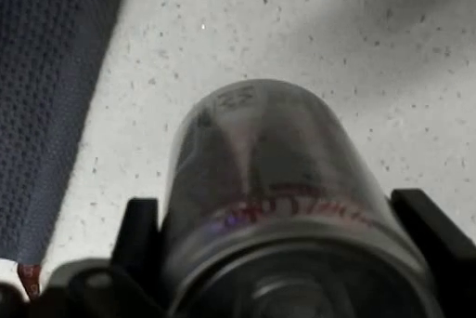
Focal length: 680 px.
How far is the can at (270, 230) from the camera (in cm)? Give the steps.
True span ≈ 4.5 cm
Endpoints: (162, 234), (401, 227)
Apparent span = sqrt((401 - 162)^2 + (234 - 227)^2) = 239 px
Depth = focal length * true span / apparent span = 680 * 4.5 / 239 = 12.8 cm
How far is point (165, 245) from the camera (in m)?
0.136
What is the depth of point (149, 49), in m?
0.312
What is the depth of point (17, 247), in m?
0.361
